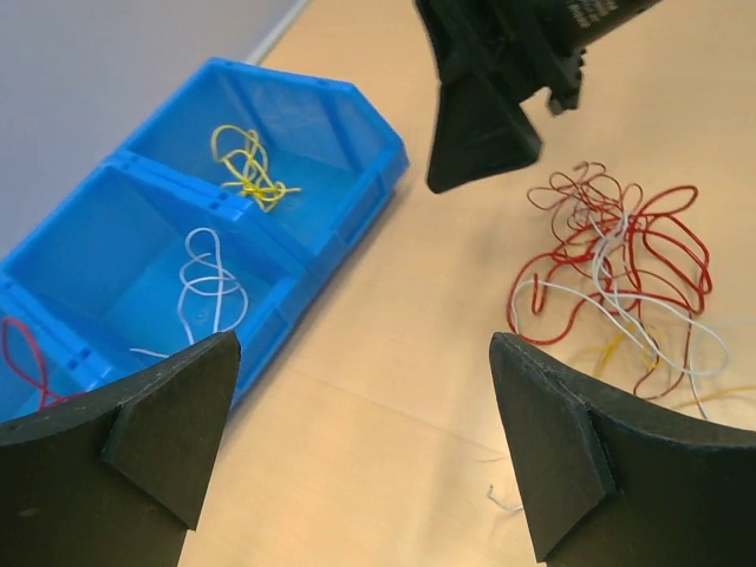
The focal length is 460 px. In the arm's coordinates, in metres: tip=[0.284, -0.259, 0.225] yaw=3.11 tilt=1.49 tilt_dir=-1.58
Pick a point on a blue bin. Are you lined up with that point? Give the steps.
Blue bin: pixel (332, 147)
Spot straight below the gripper: (465, 480)
Offset right in the image ≈ -0.094 m
Offset up in the image ≈ 0.322 m
Image right, in the arm's axes = (cos(yaw), sin(yaw)) = (cos(3.11), sin(3.11)) = (-1.000, 0.032)
Image up, in the arm's axes = (-sin(yaw), cos(yaw)) = (-0.032, -1.000)
Move = offset right · image right + offset up · image up = -0.094 · (-1.000, 0.032) + 0.322 · (-0.032, -1.000) = (0.084, -0.325) m
Goal = tip + move = (0.284, -0.259) + (0.084, -0.325) = (0.368, -0.584) m
Distance to move = √(0.084² + (-0.325)²) = 0.336 m
Lined up (within 0.02 m)? 0.336 ≥ 0.02, so no
